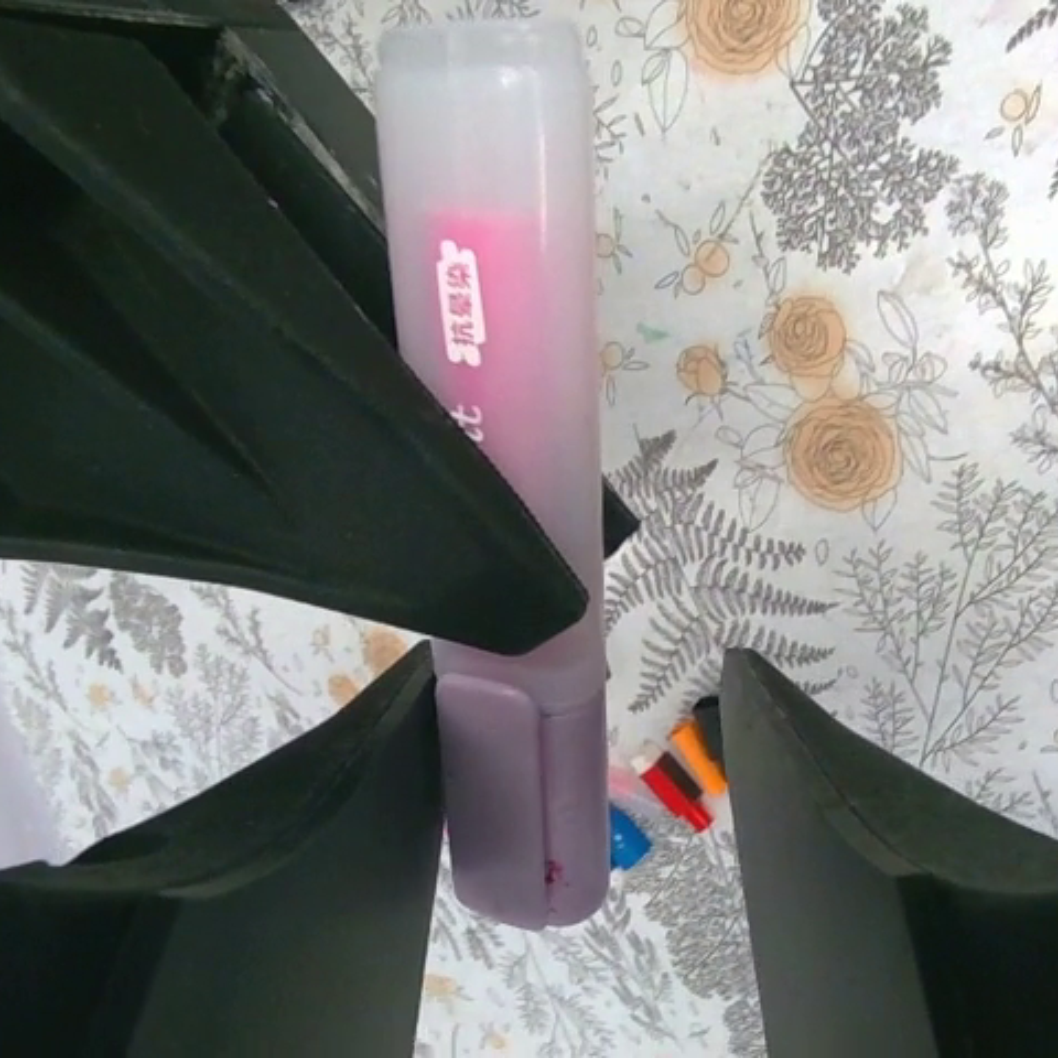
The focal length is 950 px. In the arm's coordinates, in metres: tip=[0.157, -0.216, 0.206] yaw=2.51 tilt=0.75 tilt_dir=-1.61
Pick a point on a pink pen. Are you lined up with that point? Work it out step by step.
Pink pen: at (481, 89)
Going straight down, the gripper lands at: (592, 658)
Gap right in the image ≈ 0.009 m (measured in the arm's xy plane; from this camera angle, the point appears left of the landing spot)
Gap up in the image ≈ 0.075 m
Image right, in the arm's axes = (cos(yaw), sin(yaw)) = (cos(2.51), sin(2.51)) = (-0.807, 0.590)
Image up, in the arm's axes = (-sin(yaw), cos(yaw)) = (-0.590, -0.807)
Move = gap right × image right + gap up × image up = 0.009 × (-0.807, 0.590) + 0.075 × (-0.590, -0.807) = (-0.052, -0.055) m
Goal = tip + move = (0.157, -0.216) + (-0.052, -0.055) = (0.105, -0.271) m
Length of the move = √((-0.052)² + (-0.055)²) = 0.076 m
Lined up (within 0.02 m)? 0.076 ≥ 0.02, so no
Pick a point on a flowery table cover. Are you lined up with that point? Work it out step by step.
Flowery table cover: at (922, 450)
Going straight down, the gripper lands at: (592, 658)
Gap right in the image ≈ 0.017 m
Gap up in the image ≈ 0.002 m
Image right, in the arm's axes = (cos(yaw), sin(yaw)) = (cos(2.51), sin(2.51)) = (-0.807, 0.590)
Image up, in the arm's axes = (-sin(yaw), cos(yaw)) = (-0.590, -0.807)
Move = gap right × image right + gap up × image up = 0.017 × (-0.807, 0.590) + 0.002 × (-0.590, -0.807) = (-0.015, 0.008) m
Goal = tip + move = (0.157, -0.216) + (-0.015, 0.008) = (0.142, -0.208) m
Length of the move = √((-0.015)² + 0.008²) = 0.017 m
Lined up (within 0.02 m)? 0.017 < 0.02, so yes
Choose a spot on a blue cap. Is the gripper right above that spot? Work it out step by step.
Blue cap: at (631, 843)
Going straight down, the gripper lands at: (592, 658)
Gap right in the image ≈ -0.086 m (measured in the arm's xy plane; from this camera angle, the point appears right of the landing spot)
Gap up in the image ≈ -0.175 m
Image right, in the arm's axes = (cos(yaw), sin(yaw)) = (cos(2.51), sin(2.51)) = (-0.807, 0.590)
Image up, in the arm's axes = (-sin(yaw), cos(yaw)) = (-0.590, -0.807)
Move = gap right × image right + gap up × image up = -0.086 × (-0.807, 0.590) + (-0.175) × (-0.590, -0.807) = (0.173, 0.090) m
Goal = tip + move = (0.157, -0.216) + (0.173, 0.090) = (0.330, -0.126) m
Length of the move = √(0.173² + 0.090²) = 0.195 m
Lined up (within 0.02 m)? 0.195 ≥ 0.02, so no
